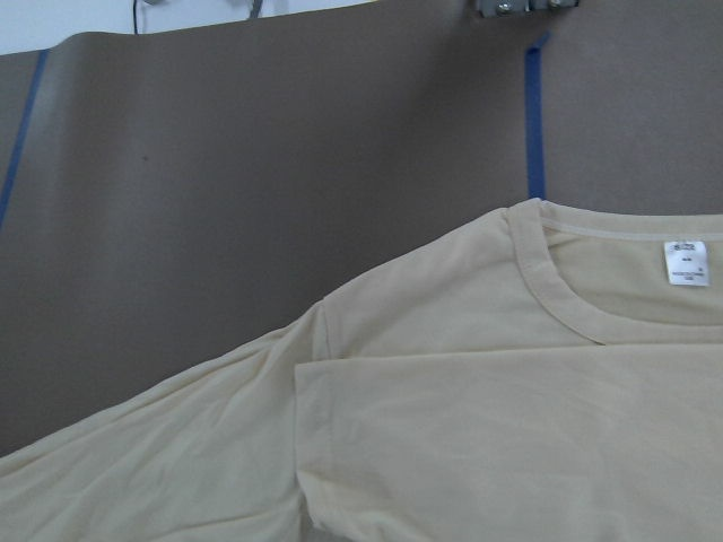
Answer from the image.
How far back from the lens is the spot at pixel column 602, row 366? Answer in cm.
28 cm
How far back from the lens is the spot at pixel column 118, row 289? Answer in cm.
36 cm
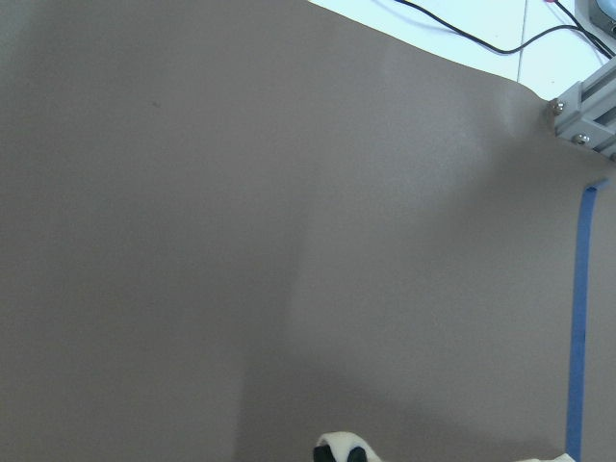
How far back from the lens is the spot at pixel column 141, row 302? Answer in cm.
21 cm
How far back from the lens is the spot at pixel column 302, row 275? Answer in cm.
24 cm
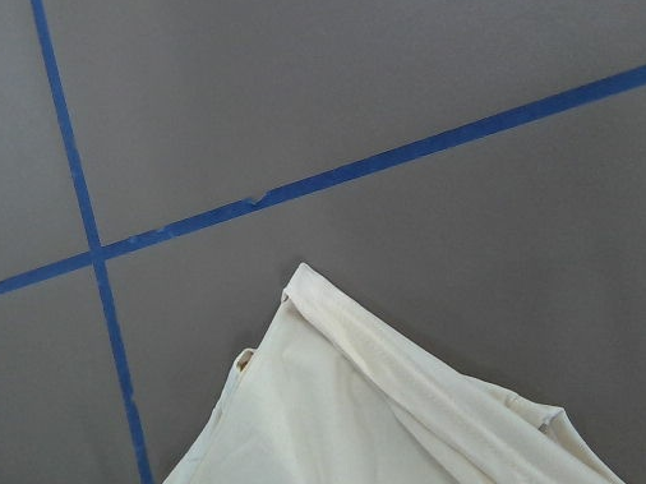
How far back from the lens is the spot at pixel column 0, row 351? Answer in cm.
44 cm
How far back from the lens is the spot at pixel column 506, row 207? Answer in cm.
33 cm
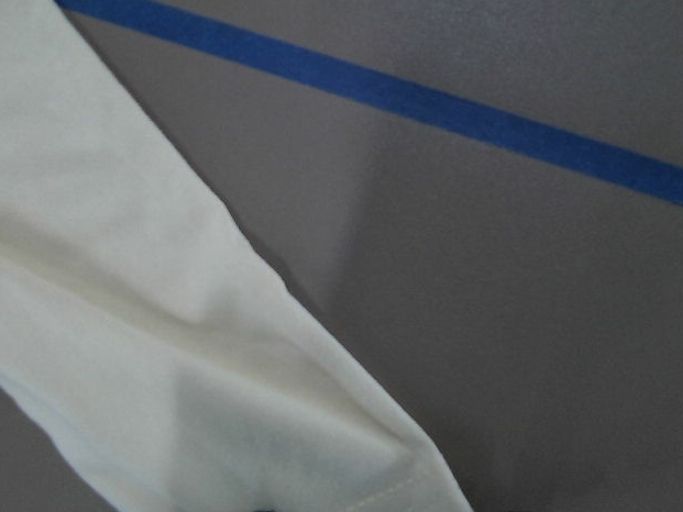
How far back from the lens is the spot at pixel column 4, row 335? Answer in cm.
15 cm
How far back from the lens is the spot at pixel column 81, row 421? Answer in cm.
15 cm
